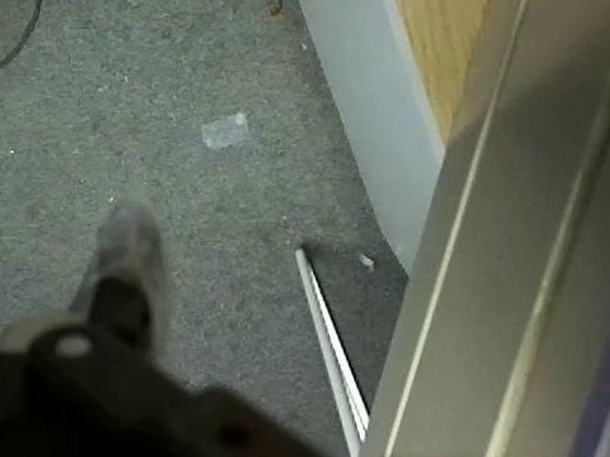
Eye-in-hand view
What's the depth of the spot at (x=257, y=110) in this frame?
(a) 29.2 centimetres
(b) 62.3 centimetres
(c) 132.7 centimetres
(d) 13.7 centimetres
(c)
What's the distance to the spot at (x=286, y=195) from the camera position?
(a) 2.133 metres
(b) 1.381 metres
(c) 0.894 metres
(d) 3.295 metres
(b)
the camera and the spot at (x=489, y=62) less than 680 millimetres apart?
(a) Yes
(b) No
(a)
